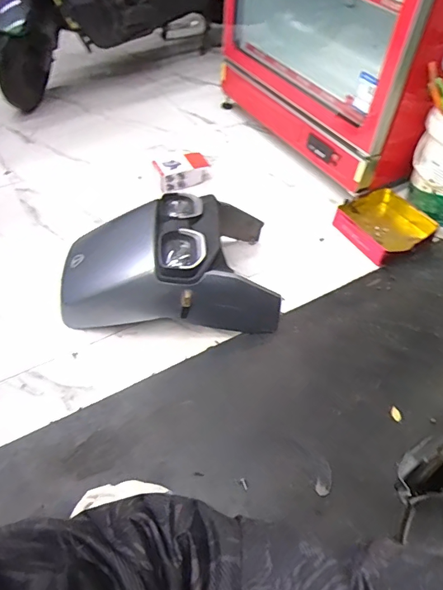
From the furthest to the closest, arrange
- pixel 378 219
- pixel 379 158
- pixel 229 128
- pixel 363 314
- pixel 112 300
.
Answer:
pixel 229 128
pixel 378 219
pixel 379 158
pixel 363 314
pixel 112 300

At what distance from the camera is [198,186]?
1.544 meters

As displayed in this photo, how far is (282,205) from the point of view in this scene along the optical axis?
1.550 meters

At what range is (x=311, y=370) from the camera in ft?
3.640

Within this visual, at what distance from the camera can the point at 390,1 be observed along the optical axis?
129.1cm

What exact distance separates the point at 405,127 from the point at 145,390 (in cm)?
109.3

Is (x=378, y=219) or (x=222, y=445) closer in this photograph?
(x=222, y=445)

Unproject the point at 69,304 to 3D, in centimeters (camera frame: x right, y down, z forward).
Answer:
(-38.4, 2.3, 111.5)

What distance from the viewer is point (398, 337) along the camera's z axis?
1.214m

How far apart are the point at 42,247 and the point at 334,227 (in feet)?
3.073

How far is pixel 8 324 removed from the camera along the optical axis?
3.752ft

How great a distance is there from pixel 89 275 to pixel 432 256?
1.037m

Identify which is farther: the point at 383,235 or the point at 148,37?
the point at 148,37

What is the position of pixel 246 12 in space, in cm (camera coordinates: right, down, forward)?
(9.9, -110.7, 172.3)

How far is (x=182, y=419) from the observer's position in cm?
98.1

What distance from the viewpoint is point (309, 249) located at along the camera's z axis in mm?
1398

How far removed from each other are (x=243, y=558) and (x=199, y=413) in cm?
69.7

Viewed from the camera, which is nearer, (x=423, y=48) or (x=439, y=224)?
(x=423, y=48)

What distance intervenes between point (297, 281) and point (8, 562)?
3.679 ft

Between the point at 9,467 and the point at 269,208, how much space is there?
1.090 metres

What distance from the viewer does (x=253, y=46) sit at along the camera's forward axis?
1.830 m

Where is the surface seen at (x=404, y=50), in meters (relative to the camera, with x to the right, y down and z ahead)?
(0.479, -0.644, 1.157)

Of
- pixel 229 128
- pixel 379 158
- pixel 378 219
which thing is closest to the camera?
pixel 379 158
